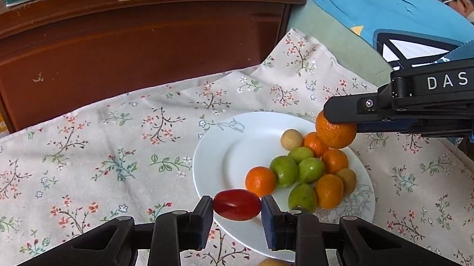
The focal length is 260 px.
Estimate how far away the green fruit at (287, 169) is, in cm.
27.1
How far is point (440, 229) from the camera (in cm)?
24.3
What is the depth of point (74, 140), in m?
0.263
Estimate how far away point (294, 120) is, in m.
0.341
